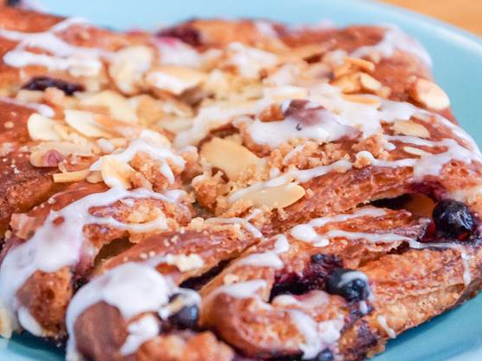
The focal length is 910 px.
How far from the camera would you say pixel (122, 76) is? (in metres) Number only.

0.251

Which of the blueberry @ (53, 84) and pixel (474, 261) is at the greater distance from the camera?

blueberry @ (53, 84)

More than 0.4 m between the camera and the sliced almond @ (228, 156)?

No

Quick one: pixel (280, 246) nearer the lens than pixel (97, 43)?

Yes

Depth estimate for the toasted almond flake @ (175, 77), please. (in metres) Number only.

0.252

Give the 3D distance separating pixel (97, 43) and the toasted almond flake @ (175, 77). (in metres) Number only.

0.026

